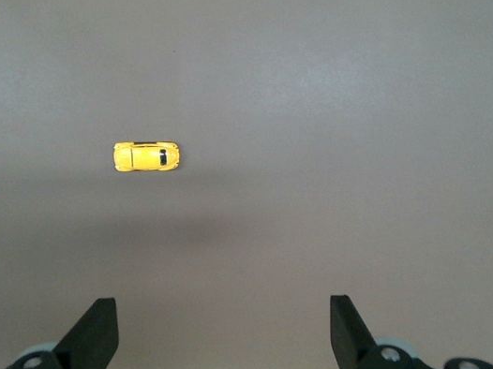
In the gripper frame, how far must I translate up or down so I'm aligned with the car (centimetres)? Just the number. Count down as positive.
=> -3.3
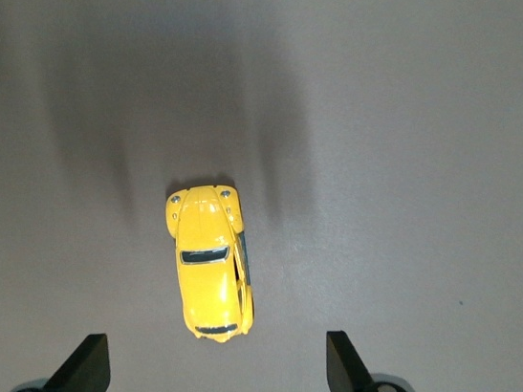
In the gripper frame, how far must I translate up or down so I'm aligned with the yellow beetle car (centimetres)? Just the number. Count down as positive.
=> -1.9
